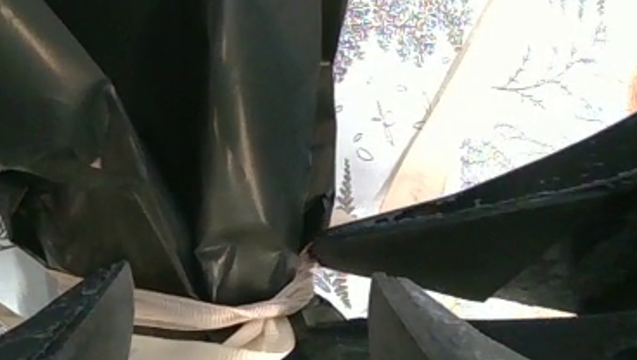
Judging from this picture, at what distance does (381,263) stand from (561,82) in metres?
0.249

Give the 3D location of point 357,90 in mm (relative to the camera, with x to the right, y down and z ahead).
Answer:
(15, -36, 305)

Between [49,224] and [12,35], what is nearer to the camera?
[12,35]

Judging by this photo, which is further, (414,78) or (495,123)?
(495,123)

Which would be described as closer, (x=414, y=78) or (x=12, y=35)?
(x=12, y=35)

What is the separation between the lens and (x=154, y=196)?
0.153 m

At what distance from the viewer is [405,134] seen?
0.326 m

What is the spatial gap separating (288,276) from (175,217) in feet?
0.117

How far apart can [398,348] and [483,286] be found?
0.271 ft

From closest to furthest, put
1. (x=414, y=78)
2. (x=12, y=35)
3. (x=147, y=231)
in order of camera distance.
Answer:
1. (x=12, y=35)
2. (x=147, y=231)
3. (x=414, y=78)

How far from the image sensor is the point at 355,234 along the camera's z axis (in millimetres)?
193

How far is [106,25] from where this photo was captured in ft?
0.459

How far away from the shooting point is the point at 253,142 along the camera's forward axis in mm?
158

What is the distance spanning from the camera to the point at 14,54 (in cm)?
12.1

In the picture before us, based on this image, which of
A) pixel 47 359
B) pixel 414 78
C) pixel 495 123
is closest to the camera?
pixel 47 359

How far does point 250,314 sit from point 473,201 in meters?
0.060

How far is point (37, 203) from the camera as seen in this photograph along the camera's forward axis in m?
0.180

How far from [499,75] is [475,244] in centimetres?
20.1

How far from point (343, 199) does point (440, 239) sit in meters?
0.116

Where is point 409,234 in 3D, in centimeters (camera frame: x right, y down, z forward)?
(2.2, 1.4, 18.8)

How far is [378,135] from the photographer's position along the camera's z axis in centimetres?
31.4

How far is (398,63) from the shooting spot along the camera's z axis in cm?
32.1

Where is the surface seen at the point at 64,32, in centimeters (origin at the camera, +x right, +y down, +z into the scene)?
(-4.4, -2.6, 12.7)
